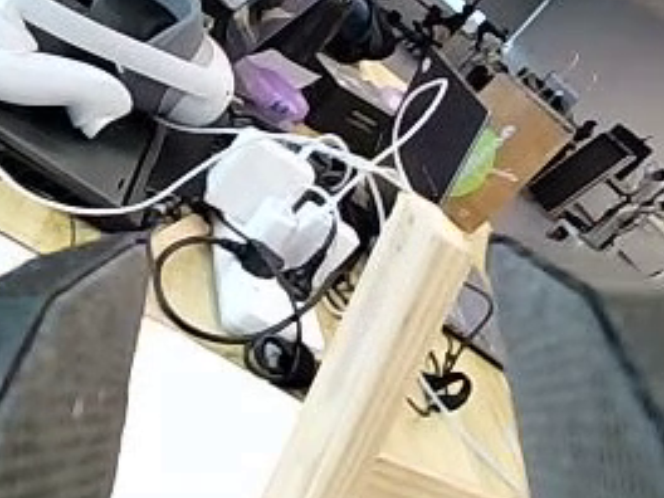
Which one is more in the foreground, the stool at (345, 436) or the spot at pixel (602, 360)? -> the spot at pixel (602, 360)
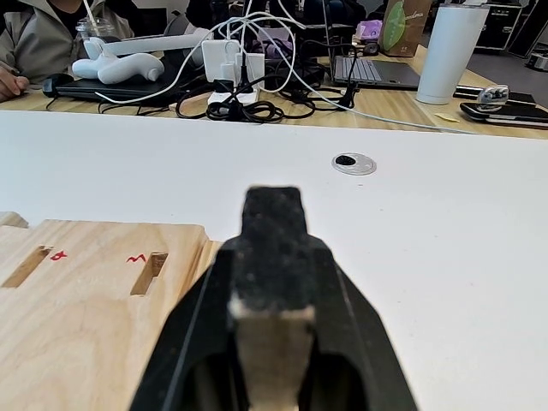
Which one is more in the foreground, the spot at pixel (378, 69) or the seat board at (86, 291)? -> the seat board at (86, 291)
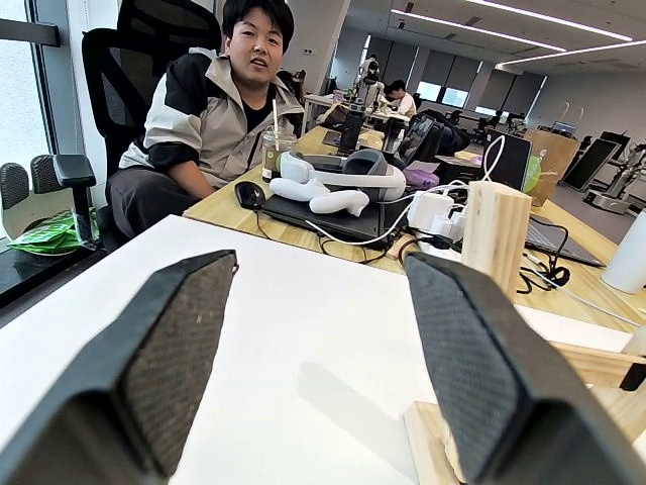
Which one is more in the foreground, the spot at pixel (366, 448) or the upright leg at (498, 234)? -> the upright leg at (498, 234)
